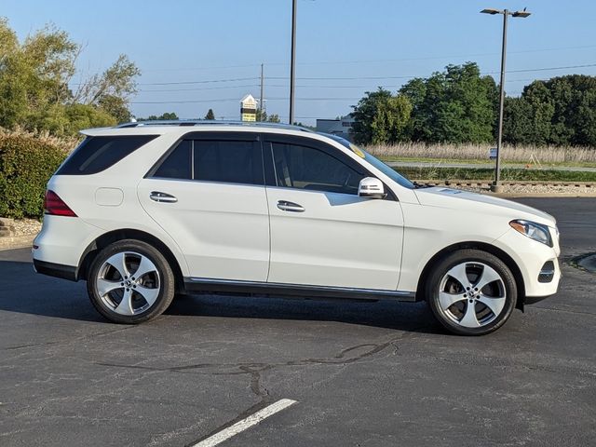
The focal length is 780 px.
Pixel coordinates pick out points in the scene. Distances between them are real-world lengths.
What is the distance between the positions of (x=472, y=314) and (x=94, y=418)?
11.4ft

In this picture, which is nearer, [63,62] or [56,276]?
[56,276]

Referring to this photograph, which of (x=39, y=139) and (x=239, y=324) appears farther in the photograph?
(x=39, y=139)

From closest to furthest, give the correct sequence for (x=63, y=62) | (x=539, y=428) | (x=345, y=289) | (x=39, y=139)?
(x=539, y=428) < (x=345, y=289) < (x=39, y=139) < (x=63, y=62)

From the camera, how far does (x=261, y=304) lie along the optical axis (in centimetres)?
813

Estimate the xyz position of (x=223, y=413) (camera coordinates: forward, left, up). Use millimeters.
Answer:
(4785, 454, -1163)

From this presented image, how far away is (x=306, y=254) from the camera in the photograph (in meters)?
6.84

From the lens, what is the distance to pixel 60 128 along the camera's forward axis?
85.7 ft

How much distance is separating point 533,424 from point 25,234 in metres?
10.8

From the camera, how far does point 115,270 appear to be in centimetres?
711

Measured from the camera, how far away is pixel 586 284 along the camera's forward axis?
9.95m

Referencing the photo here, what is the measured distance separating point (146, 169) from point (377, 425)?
3.54 m

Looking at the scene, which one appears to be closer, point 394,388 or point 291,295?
point 394,388

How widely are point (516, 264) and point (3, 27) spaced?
24.6 m

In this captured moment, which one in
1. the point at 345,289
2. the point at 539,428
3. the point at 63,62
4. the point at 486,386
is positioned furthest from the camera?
the point at 63,62

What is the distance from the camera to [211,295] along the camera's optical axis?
334 inches

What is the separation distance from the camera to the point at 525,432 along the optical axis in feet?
15.0

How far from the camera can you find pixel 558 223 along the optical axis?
18.9 m

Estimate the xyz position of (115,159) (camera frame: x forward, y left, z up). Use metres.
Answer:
(7.18, 1.69, 0.59)

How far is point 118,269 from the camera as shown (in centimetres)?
704

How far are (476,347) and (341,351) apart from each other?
1151 millimetres

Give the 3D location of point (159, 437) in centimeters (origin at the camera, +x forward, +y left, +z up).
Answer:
(439, 78, -120)

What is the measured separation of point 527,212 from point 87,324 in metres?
4.10
